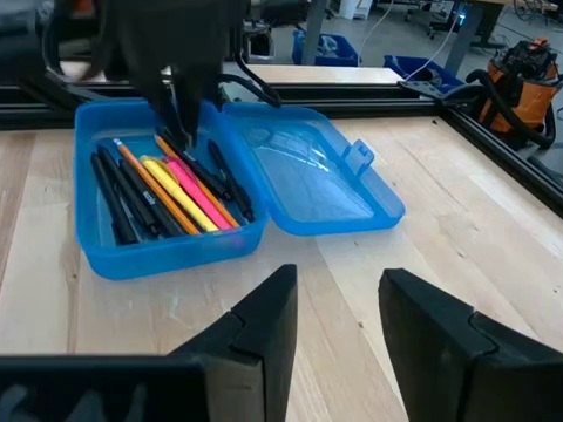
<question>If the black pen seen at 124,233 were turned to face the black frame rail seen at 33,104, would it be facing to the left or right in the photo?</question>
<answer>left</answer>
<question>If this photo were cropped to just its left half, would most of the black frame rail seen at 33,104 survive the crop?</question>
<answer>yes</answer>
<question>Gripper's leading side when heading for the black pen seen at 124,233, camera view: right or left?</question>
<answer>left</answer>
